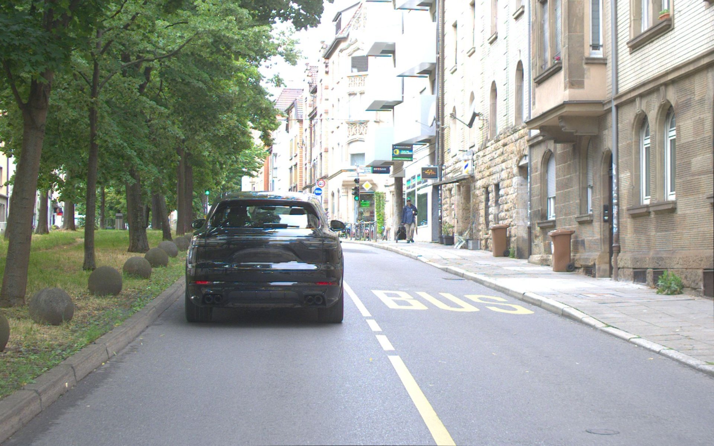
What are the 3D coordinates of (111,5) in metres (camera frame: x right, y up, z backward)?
(-3.09, 2.69, -16.17)

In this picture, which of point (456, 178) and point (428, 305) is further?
point (456, 178)

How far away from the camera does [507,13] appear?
134ft

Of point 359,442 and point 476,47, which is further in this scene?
point 476,47

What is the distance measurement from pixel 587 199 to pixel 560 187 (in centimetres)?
362

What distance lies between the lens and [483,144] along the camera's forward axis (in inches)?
1758

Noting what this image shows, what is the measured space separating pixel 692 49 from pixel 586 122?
213 inches

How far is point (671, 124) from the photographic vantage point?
2249 centimetres

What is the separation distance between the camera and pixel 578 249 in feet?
92.4

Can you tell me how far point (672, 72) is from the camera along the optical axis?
2225 cm

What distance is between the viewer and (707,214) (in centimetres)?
2044

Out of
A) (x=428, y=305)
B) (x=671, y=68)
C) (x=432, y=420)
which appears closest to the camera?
(x=432, y=420)

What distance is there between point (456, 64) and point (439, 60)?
688mm

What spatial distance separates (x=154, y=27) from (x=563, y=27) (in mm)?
9421

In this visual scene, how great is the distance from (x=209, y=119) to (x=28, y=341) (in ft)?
70.8

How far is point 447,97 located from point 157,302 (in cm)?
3447

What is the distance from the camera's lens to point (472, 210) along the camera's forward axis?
4723 cm

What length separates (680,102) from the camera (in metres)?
21.9

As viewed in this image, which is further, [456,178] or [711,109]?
[456,178]

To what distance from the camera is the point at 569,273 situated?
90.5 ft

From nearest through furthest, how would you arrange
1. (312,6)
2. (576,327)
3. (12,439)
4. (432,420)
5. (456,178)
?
(12,439) < (432,420) < (576,327) < (312,6) < (456,178)

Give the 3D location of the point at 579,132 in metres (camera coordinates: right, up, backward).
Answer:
(5.01, 1.91, -28.42)

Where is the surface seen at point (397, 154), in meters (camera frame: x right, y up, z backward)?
(2.10, 3.08, -62.17)
